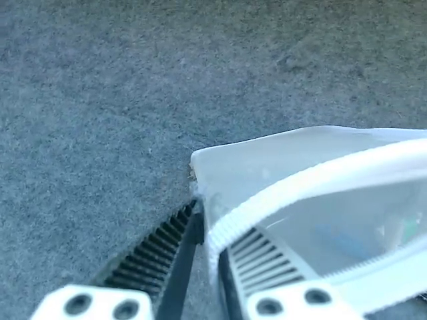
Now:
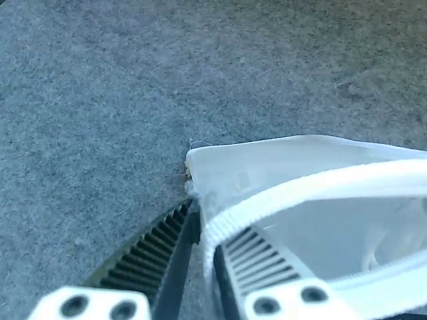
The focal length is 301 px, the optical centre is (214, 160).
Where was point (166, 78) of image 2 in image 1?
[115, 97]
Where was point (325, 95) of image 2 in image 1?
[267, 75]
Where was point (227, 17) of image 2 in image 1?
[160, 24]
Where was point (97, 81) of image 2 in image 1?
[50, 117]
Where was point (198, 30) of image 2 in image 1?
[135, 43]
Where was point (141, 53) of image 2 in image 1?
[86, 79]
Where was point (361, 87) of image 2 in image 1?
[299, 58]
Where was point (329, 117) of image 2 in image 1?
[275, 94]
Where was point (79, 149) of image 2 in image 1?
[48, 186]
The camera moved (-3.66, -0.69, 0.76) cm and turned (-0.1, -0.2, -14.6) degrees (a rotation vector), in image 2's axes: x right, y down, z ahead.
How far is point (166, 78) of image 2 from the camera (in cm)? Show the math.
Match in image 1: (115, 97)
Lens distortion: small
Corrected for the turn = (115, 97) rotated by (0.1, 0.2, 14.6) degrees = (135, 74)
Parallax in x = 135 - 166 = -31 px
Pixels from centre = 135 - 214 = -79 px
Depth = (focal length · move right - pixels from centre · move ahead) / parallax = (301 · (-3.66) - (-79) · 0.76) / (-31) = (-1101.66 - (-60.04)) / (-31) = -1041.62 / (-31) = 33.6 cm
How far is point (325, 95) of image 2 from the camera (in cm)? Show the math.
Match in image 1: (267, 75)
Lens distortion: small
Corrected for the turn = (267, 75) rotated by (0.1, 0.2, 14.6) degrees = (288, 91)
Parallax in x = 288 - 325 = -37 px
Pixels from centre = 288 - 214 = 74 px
Depth = (focal length · move right - pixels from centre · move ahead) / parallax = (301 · (-3.66) - 74 · 0.76) / (-37) = (-1101.66 - 56.24) / (-37) = -1157.9 / (-37) = 31.3 cm
